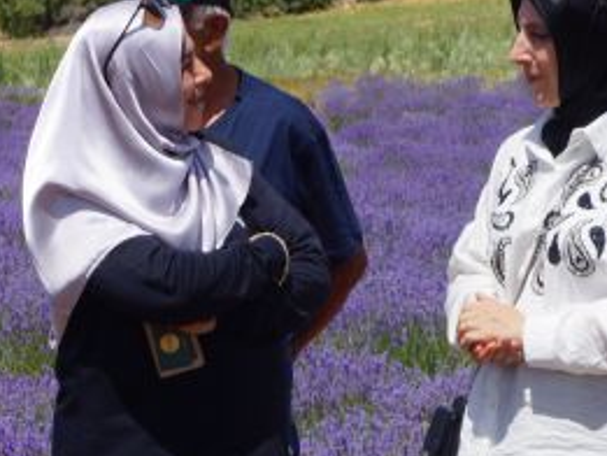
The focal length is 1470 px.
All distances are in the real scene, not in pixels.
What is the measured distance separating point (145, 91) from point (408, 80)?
15.0 m

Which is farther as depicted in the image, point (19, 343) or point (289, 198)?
point (19, 343)

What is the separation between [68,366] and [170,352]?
0.57ft

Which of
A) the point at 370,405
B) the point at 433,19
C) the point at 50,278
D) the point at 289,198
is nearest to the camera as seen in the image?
the point at 50,278

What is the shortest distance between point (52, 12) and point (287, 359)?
225ft

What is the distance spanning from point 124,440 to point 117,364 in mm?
122

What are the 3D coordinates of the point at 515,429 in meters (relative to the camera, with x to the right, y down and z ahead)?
(0.35, 0.34, 2.43)

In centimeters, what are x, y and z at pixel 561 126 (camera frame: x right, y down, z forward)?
(45, -18, 254)

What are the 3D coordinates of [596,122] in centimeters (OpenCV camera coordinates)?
(49, -18, 244)

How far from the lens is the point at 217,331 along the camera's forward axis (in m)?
2.40

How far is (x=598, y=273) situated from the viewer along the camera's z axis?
7.81 ft

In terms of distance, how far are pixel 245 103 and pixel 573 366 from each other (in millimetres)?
1022

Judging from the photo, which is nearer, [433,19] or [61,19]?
[433,19]

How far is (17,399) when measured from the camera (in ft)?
15.8

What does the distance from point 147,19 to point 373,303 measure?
3679 millimetres

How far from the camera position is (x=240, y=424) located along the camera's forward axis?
2.43 meters

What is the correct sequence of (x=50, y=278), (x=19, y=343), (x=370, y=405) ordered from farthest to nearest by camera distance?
1. (x=19, y=343)
2. (x=370, y=405)
3. (x=50, y=278)

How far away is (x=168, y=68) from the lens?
2.34 meters

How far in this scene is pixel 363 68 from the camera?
800 inches

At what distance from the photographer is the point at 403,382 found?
16.0 feet

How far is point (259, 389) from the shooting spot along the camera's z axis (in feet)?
8.09

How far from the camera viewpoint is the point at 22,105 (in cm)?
1654

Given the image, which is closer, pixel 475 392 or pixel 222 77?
pixel 475 392
